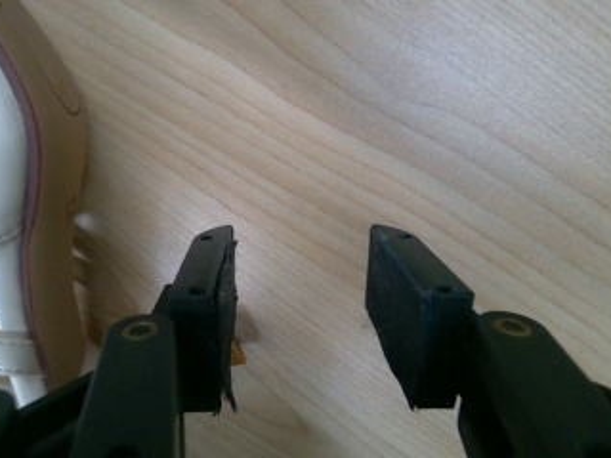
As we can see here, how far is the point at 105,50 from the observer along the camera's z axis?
0.484ft

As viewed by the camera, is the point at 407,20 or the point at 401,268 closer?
the point at 401,268

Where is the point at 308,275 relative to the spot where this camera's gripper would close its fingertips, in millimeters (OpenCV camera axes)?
(2, 11, 44)

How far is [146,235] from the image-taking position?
155mm

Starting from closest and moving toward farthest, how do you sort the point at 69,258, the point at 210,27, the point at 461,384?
the point at 461,384, the point at 69,258, the point at 210,27

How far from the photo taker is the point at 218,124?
15.1 cm

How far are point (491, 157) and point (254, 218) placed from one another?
0.087 m

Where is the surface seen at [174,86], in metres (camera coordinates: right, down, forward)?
(-0.048, -0.053, 0.149)

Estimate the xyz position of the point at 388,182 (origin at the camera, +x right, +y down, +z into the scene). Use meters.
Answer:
(0.030, -0.017, 0.153)

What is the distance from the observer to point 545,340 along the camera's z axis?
6.9cm

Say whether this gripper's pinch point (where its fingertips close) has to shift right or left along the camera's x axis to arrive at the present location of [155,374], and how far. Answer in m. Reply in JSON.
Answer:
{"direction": "left", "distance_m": 0.020}

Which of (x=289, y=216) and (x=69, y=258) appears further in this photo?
(x=289, y=216)

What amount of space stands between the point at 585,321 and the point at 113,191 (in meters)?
0.181

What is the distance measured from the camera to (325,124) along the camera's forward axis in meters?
0.151

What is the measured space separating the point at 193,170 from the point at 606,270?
0.502 feet

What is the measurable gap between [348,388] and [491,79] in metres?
0.124

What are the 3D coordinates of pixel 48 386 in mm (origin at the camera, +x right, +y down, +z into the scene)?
(-72, 44, 110)

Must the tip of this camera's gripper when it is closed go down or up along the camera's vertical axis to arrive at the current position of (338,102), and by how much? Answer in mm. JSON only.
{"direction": "up", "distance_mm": 52}

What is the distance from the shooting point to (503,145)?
0.499ft

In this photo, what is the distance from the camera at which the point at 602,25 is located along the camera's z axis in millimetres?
148

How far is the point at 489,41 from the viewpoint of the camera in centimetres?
14.8

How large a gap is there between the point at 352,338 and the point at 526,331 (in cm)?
9.4

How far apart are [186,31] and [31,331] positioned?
0.368 feet

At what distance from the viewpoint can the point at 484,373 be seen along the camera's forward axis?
6.6 centimetres

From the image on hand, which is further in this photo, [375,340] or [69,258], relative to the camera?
[375,340]

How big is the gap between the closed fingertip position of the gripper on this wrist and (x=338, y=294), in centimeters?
5.0

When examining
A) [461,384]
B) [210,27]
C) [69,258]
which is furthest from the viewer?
[210,27]
